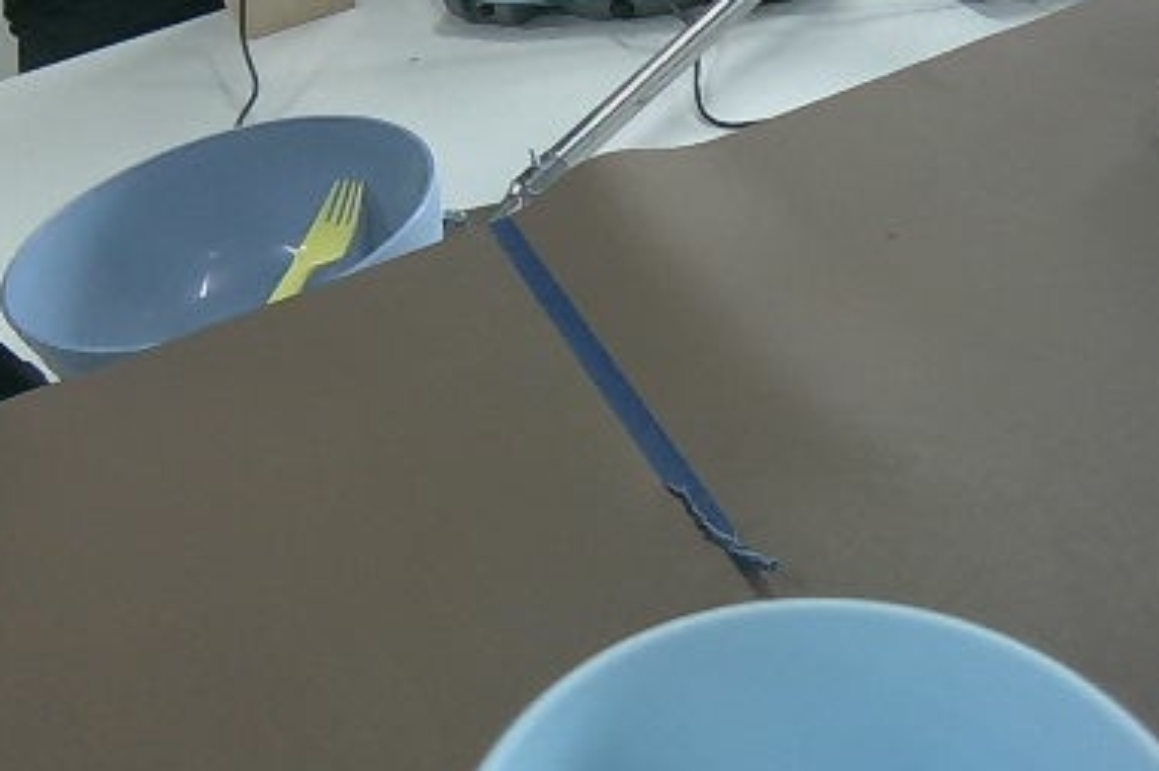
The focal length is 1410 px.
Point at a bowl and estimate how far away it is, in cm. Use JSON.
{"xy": [177, 247], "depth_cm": 68.9}
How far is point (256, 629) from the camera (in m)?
0.406
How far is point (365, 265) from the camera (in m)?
0.562
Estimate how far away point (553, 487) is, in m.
0.435
